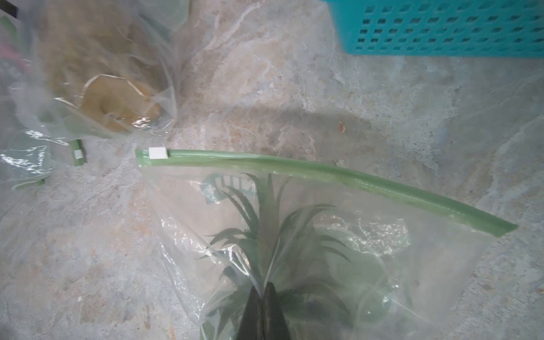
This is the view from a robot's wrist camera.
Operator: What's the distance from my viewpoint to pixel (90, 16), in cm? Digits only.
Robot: 18.7
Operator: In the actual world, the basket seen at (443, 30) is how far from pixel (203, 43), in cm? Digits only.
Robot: 26.0
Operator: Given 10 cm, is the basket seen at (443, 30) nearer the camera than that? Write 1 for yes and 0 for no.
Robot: 0
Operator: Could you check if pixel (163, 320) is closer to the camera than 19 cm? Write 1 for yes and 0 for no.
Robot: 0
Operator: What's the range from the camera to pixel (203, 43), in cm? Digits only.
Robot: 27.4
